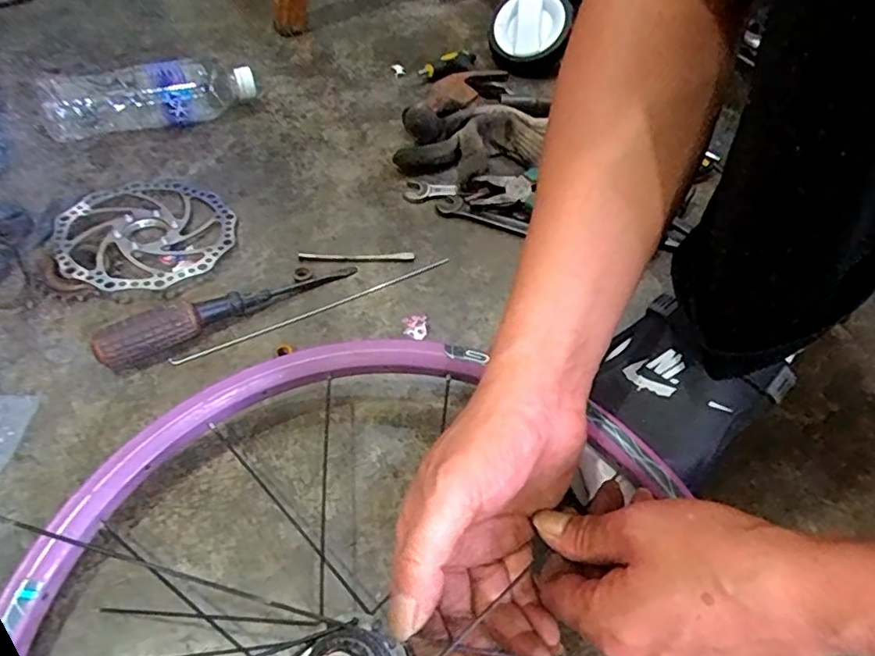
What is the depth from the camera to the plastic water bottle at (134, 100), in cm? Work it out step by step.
Edges: (42, 113), (256, 83)
Physical size parallel to the image plane ≈ 22.9 cm
Size in the image = sqrt((256 - 42)^2 + (113 - 83)^2) = 216 px
Focal length ≈ 570 px
Depth = focal length * physical size / size in the image = 570 * 22.9 / 216 = 60.4 cm
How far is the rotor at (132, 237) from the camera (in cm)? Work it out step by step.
Edges: (49, 240), (236, 235)
Physical size parallel to the image plane ≈ 17.0 cm
Size in the image = sqrt((236 - 49)^2 + (240 - 235)^2) = 187 px
Depth = focal length * physical size / size in the image = 570 * 17.0 / 187 = 51.8 cm
